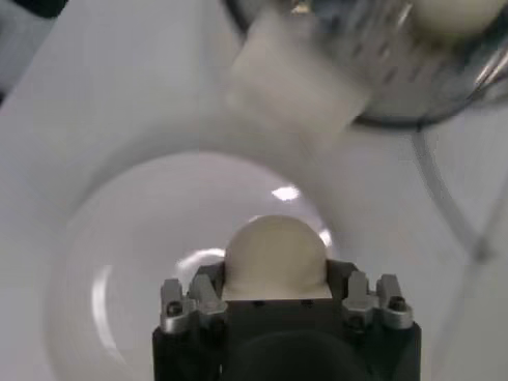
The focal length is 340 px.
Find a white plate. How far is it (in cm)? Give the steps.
Pixel: (153, 228)
Edges: (47, 343), (272, 173)
Span in the image = √((272 - 47)² + (343 - 173)²) = 282 px
True span ≈ 28.7 cm
Depth = focal length · true span / span in the image = 340 · 28.7 / 282 = 34.6 cm
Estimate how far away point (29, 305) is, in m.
0.35
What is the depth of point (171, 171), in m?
0.36
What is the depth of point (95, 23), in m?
0.37
